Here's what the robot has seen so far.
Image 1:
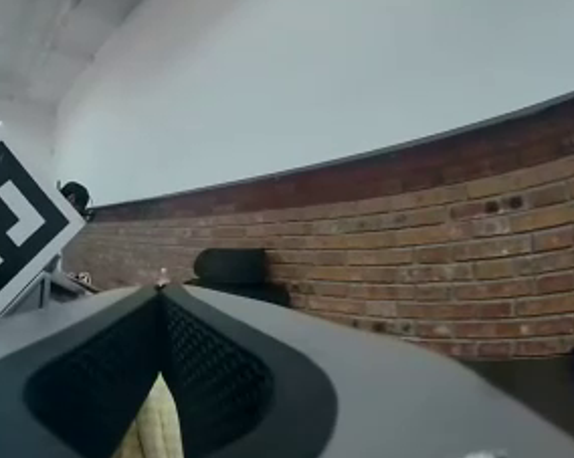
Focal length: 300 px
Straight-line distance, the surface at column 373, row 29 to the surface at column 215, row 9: 3.0 ft.
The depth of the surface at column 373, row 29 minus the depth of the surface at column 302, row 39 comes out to -0.5 ft.
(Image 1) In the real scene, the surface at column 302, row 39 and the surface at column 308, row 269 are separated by 3.0 ft, point to point.
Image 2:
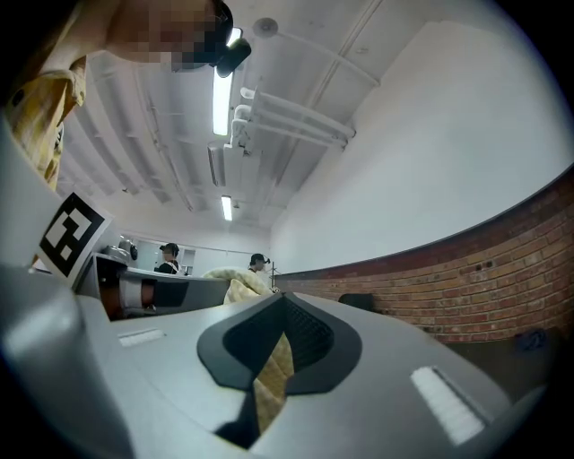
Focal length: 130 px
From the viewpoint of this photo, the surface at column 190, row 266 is 12.6 ft away.
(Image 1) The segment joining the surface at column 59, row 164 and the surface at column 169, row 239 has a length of 8.7 ft.
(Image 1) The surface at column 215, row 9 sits 4.4 ft from the camera.
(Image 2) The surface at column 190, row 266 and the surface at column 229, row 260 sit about 4.7 ft from each other.
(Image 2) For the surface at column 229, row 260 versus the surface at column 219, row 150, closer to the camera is the surface at column 219, row 150.
